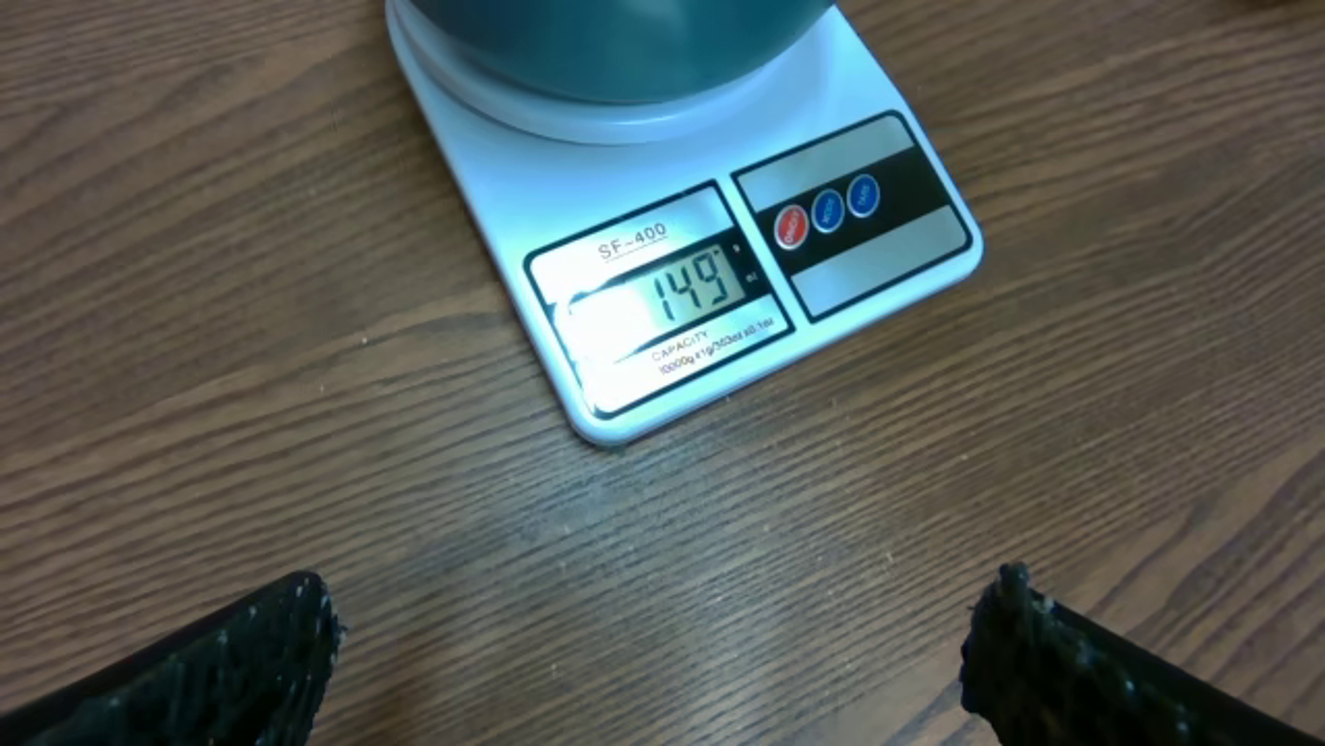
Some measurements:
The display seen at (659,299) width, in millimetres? I'd say 20 mm.
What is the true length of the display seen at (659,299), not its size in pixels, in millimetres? It's about 56 mm long.
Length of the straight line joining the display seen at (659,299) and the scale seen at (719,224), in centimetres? Close to 3.2 cm.
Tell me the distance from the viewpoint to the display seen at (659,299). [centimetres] The display seen at (659,299) sits about 20.6 cm away.
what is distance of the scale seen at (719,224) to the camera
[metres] About 0.214 m from the camera.
